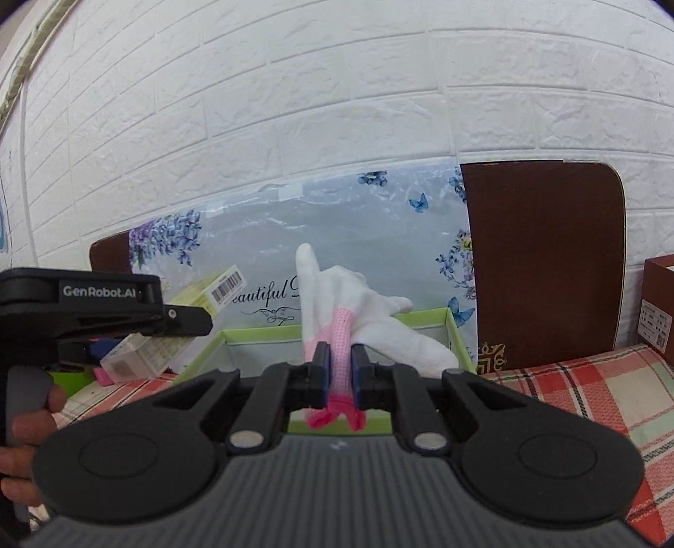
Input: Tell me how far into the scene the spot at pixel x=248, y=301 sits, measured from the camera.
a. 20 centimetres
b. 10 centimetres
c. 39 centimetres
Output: c
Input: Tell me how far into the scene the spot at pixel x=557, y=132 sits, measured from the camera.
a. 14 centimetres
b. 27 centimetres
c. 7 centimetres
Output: b
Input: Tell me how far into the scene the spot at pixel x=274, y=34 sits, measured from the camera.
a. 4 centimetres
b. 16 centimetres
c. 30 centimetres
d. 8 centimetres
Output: c
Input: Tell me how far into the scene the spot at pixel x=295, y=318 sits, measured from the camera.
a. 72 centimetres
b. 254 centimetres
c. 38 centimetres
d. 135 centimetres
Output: c
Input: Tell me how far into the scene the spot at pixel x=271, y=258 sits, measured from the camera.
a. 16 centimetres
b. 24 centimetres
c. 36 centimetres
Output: c
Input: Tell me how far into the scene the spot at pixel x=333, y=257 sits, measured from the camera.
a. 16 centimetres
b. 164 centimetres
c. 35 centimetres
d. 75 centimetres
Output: c
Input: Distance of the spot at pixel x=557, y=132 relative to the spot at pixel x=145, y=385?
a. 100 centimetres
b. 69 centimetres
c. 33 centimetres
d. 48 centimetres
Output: b
